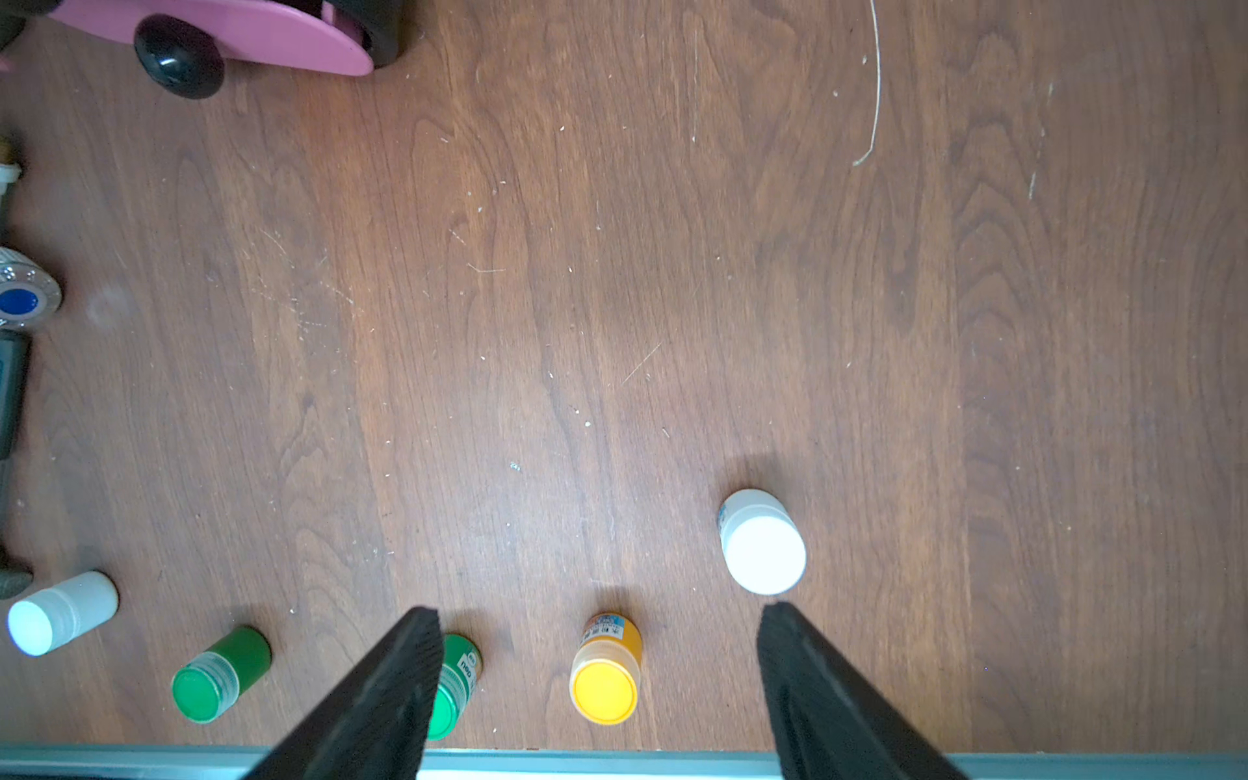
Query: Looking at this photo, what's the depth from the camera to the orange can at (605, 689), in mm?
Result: 206 mm
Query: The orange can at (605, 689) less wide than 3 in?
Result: Yes
